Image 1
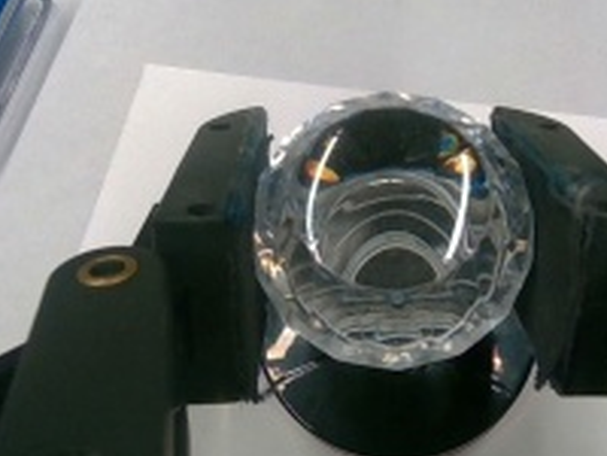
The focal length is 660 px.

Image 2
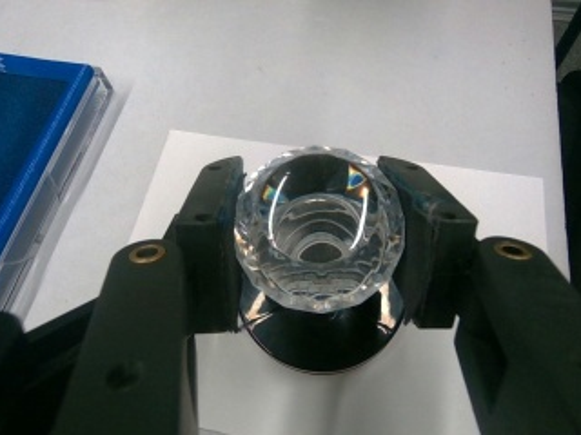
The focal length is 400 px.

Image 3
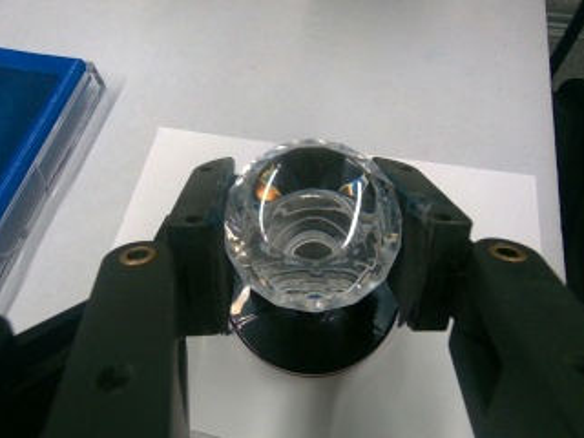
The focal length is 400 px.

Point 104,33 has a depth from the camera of 18.6 centimetres.
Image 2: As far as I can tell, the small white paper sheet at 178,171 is 15.7 centimetres from the camera.
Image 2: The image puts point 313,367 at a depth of 9.8 centimetres.
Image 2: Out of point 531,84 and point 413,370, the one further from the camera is point 531,84.
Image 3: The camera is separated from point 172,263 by 7.6 centimetres.
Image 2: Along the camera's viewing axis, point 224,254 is 8.3 centimetres out.
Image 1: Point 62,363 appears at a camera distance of 6.5 centimetres.
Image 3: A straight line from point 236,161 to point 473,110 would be 9.8 centimetres long.
